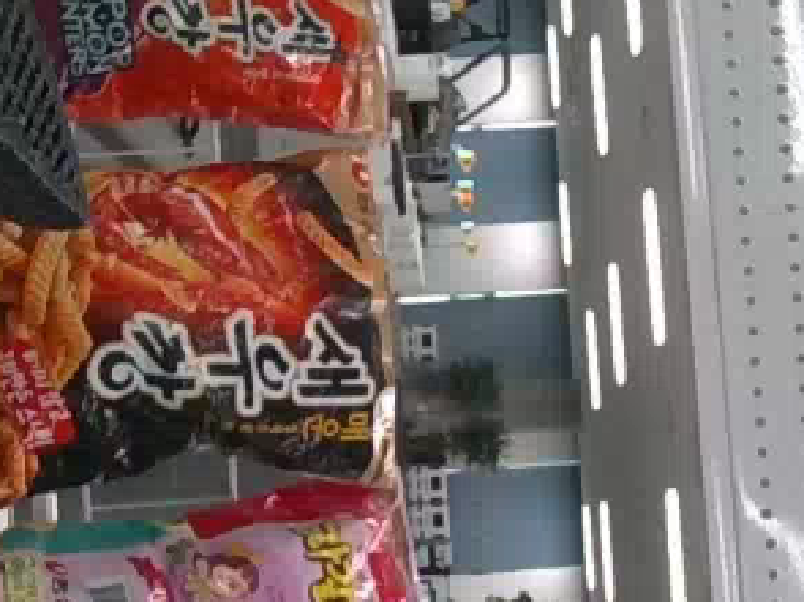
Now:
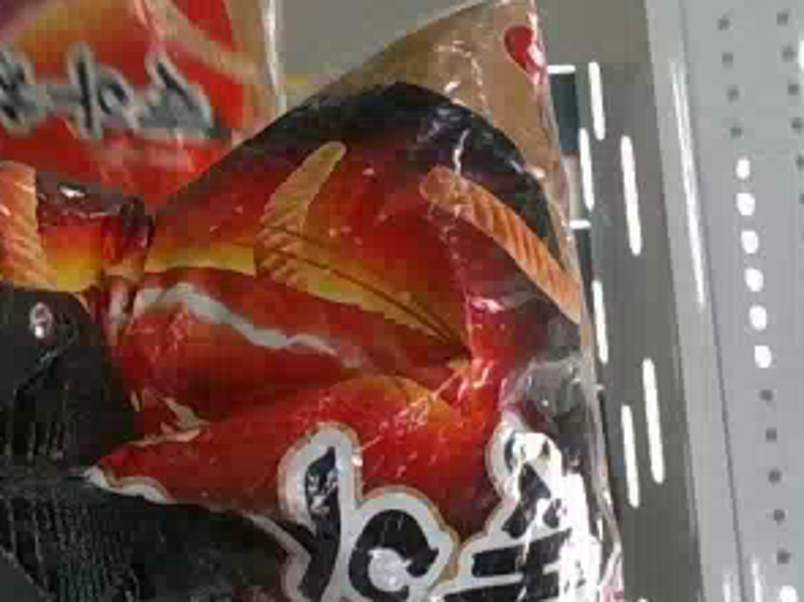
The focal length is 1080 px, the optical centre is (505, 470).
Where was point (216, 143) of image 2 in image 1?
[338, 66]
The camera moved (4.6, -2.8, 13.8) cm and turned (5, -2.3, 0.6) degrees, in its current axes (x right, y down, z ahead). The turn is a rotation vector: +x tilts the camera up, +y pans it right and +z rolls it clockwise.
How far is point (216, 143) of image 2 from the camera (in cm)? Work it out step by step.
In image 1: (338, 66)
Lens distortion: small
With the camera's turn undone = (338, 66) rotated by (-5, 2.3, -0.6) degrees = (383, 174)
Parallax in x = 383 - 216 = 167 px
Pixels from centre = 383 - 505 = -122 px
Depth = (focal length * move right - pixels from centre * move ahead) / parallax = (1080 * 4.6 - (-122) * 13.8) / 167 = (4968 - (-1683.6)) / 167 = 6651.6 / 167 = 39.8 cm
